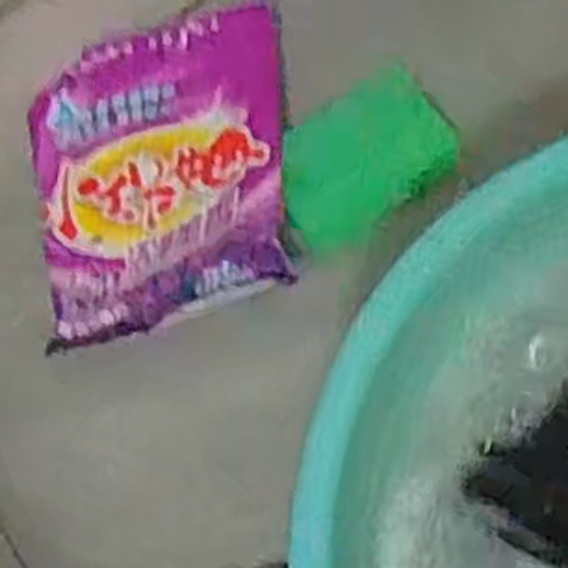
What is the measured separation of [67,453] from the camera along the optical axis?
652 millimetres

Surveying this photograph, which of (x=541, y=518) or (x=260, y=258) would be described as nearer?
(x=541, y=518)

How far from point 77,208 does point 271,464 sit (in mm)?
189

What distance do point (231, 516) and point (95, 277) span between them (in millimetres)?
158

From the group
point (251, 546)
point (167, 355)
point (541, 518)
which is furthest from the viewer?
point (167, 355)

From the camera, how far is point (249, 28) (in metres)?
0.686

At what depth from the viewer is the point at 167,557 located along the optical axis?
0.618 metres

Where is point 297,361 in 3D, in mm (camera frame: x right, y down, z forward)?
(8, 45, 659)

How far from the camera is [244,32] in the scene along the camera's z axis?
686 mm

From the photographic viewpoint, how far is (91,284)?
654 mm

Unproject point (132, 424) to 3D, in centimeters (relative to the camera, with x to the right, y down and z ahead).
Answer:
(-8.9, 8.3, 66.2)

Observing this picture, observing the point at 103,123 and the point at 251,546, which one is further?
the point at 103,123

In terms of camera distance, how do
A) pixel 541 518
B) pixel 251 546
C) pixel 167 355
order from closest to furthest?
1. pixel 541 518
2. pixel 251 546
3. pixel 167 355

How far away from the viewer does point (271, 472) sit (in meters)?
0.639

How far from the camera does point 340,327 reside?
660mm

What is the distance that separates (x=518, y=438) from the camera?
52.2 cm

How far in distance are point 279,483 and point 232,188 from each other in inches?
6.72

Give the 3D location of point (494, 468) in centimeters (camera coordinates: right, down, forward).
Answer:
(9.9, 8.7, 52.0)

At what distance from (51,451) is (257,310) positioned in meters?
0.146

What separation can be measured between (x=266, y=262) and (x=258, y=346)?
0.071 metres

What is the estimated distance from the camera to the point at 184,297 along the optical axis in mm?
625

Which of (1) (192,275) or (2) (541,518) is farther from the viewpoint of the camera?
(1) (192,275)

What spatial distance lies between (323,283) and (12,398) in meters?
0.195
